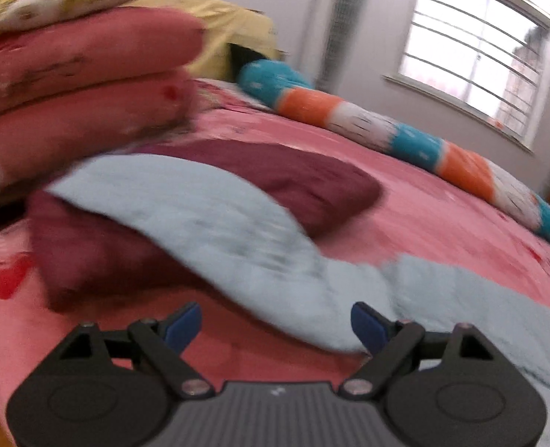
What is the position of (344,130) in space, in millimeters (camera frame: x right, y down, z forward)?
(258, -351, 987)

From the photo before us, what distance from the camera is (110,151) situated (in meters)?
0.484

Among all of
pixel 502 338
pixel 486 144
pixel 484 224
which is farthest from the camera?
pixel 486 144

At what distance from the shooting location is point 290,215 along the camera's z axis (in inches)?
12.81

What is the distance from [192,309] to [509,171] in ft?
8.467

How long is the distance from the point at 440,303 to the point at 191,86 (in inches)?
25.44

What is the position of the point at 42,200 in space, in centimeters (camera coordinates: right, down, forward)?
(-25.8, -3.2, 22.8)

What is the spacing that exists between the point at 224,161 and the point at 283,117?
0.809 meters

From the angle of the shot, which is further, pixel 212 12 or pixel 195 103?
pixel 212 12

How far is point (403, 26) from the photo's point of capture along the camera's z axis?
5.740 ft

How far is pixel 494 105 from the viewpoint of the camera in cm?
167.6

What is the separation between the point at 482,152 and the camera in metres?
1.775

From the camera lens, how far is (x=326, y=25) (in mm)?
1932

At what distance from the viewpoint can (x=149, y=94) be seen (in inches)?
18.81

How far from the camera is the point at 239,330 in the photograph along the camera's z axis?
9.57 inches

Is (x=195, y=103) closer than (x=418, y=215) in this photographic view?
No

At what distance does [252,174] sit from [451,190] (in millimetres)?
736

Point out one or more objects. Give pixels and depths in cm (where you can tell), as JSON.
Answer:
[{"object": "maroon cushion", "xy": [309, 181], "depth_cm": 37.4}, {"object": "sleeve", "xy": [213, 218]}]
